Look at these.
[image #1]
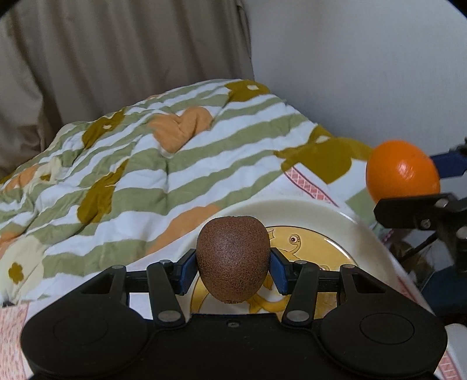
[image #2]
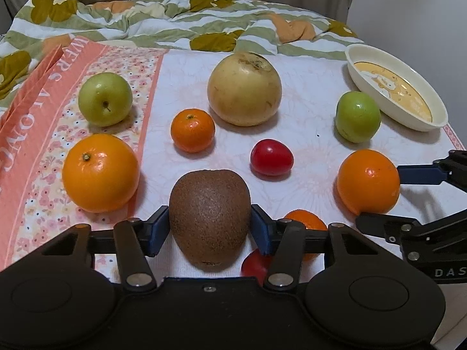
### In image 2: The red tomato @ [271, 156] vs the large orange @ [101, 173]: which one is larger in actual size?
large orange

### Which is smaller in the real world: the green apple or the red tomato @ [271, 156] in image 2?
red tomato

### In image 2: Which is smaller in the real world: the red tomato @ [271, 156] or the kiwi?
red tomato

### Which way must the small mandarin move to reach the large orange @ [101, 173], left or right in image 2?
left

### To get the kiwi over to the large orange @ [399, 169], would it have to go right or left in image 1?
right

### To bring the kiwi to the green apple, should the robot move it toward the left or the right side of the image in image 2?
left

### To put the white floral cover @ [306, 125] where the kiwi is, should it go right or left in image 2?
left

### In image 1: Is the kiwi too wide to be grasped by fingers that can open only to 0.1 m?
nope

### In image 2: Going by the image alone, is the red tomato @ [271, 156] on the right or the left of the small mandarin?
right

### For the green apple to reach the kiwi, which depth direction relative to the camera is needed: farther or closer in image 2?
closer

